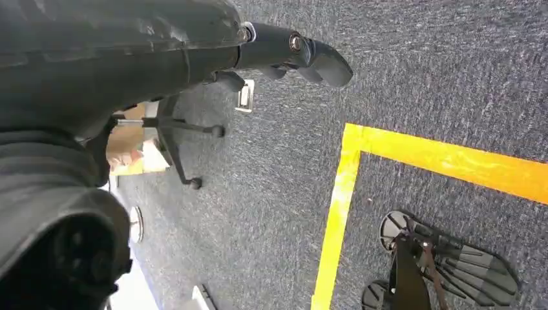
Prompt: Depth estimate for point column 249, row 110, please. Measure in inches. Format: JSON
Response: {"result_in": 43.0}

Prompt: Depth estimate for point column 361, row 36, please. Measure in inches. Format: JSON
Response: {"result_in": 27.3}

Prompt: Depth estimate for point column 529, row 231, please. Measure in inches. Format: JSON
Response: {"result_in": 18.9}

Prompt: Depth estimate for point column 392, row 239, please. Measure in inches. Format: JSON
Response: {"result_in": 26.0}

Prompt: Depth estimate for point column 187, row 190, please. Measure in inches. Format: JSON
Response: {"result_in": 64.8}

